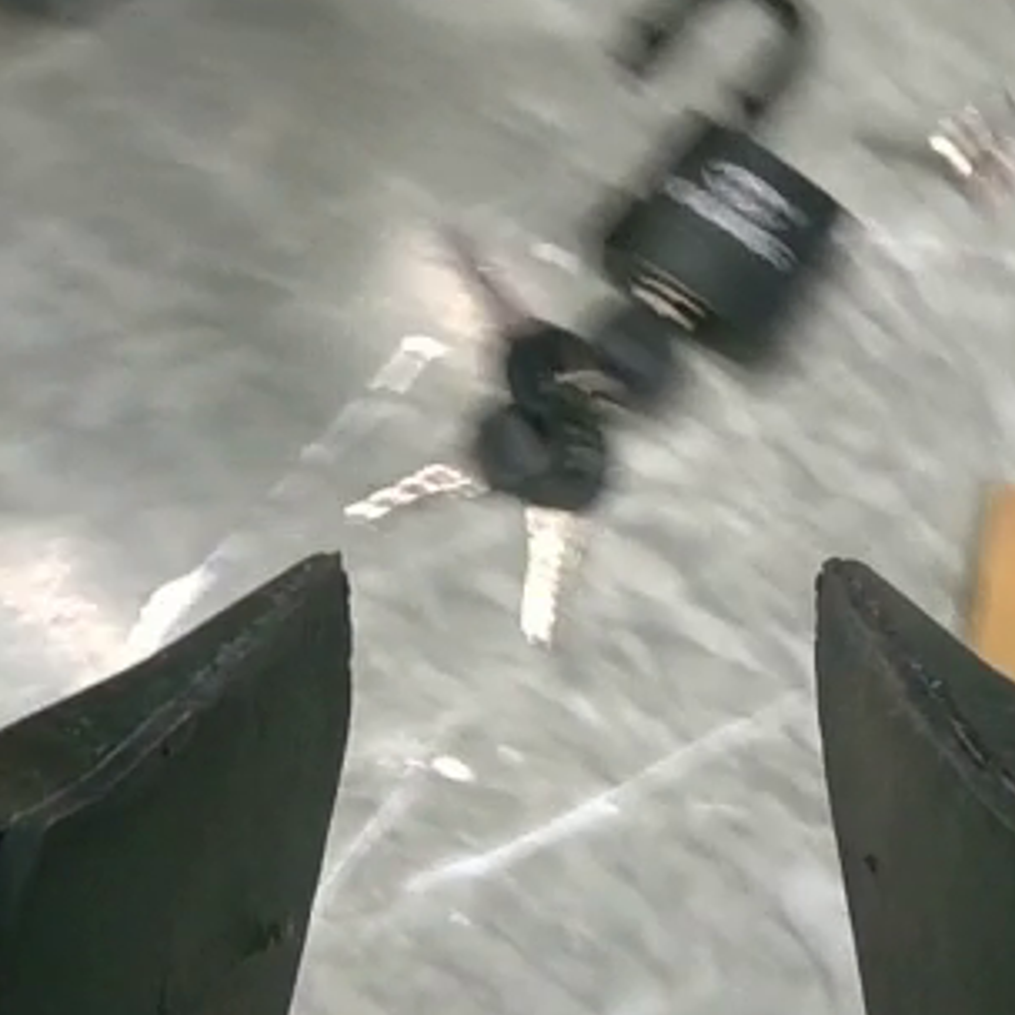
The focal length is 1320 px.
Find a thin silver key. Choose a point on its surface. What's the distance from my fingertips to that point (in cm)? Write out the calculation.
Where the fingertips would meet: at (581, 587), depth ≈ 14.9 cm
Thin silver key: at (555, 532), depth ≈ 35.8 cm
Ahead = object depth - fingertip depth = 35.8 - 14.9 = 20.9 cm
Right of the fingertips ≈ -1.4 cm
Down from the fingertips ≈ 1.1 cm
Distance = sqrt(ahead^2 + right^2 + down^2) = sqrt(20.9^2 + (-1.4)^2 + 1.1^2) = 21.0 cm
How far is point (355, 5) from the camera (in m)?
0.381
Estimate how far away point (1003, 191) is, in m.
0.376
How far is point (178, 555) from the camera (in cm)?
35.6
